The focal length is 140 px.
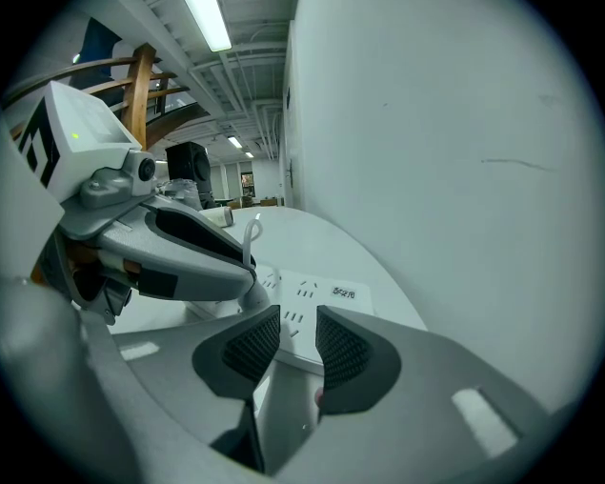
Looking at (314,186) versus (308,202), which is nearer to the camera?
(314,186)

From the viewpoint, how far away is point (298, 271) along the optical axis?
0.230m

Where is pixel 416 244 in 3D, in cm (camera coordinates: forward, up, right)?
(15.7, -0.4, 14.5)

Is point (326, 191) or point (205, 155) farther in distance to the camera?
point (205, 155)

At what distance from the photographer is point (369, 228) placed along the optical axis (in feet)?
0.864

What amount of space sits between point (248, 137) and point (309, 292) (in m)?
4.200

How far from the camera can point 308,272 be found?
22.6 centimetres

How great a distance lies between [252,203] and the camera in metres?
3.934

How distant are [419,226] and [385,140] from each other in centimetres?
13.7

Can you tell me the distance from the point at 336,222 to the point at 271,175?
3690 millimetres

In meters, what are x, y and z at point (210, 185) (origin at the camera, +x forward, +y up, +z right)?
(2.175, 0.991, -1.623)

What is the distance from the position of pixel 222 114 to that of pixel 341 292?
10.610 ft

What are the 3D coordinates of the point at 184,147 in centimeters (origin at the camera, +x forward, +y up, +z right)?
(151.8, 139.1, -174.1)

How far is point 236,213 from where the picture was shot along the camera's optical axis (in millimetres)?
657

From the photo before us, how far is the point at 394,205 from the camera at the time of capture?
187 mm

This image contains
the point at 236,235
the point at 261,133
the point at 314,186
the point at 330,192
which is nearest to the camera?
the point at 236,235

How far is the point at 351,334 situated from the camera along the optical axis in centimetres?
6.6

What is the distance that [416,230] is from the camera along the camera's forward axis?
0.155 metres

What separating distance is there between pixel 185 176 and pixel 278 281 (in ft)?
8.306

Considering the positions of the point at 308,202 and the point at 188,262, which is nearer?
the point at 188,262

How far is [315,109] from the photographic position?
0.425 metres

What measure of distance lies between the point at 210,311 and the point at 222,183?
4.372 m

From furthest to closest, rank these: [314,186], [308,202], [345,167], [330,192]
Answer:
1. [308,202]
2. [314,186]
3. [330,192]
4. [345,167]
